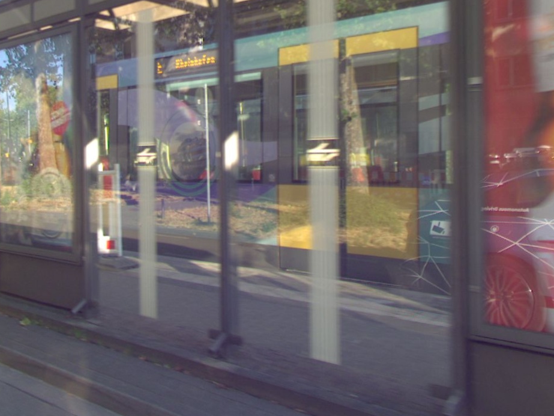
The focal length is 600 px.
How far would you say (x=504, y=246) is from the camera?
5.32m

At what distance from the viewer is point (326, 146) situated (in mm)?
3225

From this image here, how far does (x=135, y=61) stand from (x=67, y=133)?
99cm

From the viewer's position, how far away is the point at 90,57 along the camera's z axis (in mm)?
4350

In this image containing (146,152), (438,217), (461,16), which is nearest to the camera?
(461,16)

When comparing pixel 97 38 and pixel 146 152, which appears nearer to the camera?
pixel 146 152

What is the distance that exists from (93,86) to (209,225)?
9.99 ft

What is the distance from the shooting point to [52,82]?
4.56 meters

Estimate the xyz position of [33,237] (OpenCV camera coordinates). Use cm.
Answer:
(-391, 48, 924)

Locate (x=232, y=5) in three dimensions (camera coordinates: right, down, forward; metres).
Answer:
(-0.26, -1.17, 3.50)

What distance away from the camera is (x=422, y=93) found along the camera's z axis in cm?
564

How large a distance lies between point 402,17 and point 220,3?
2703mm

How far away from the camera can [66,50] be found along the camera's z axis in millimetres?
4434

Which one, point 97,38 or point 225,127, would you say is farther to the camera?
point 97,38

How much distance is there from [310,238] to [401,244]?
3.02ft

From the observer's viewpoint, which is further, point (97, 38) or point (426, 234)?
point (426, 234)

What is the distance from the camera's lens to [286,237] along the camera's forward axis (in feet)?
21.4

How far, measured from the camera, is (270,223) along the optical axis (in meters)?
6.66

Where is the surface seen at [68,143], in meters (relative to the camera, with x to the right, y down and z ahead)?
(-1.61, -0.48, 4.45)

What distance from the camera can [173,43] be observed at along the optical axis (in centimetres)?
581

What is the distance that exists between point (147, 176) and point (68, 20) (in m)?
1.46

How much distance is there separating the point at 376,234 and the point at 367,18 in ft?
6.47

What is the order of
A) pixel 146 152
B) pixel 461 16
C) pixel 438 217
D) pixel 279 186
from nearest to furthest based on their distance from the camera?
pixel 461 16 → pixel 146 152 → pixel 438 217 → pixel 279 186
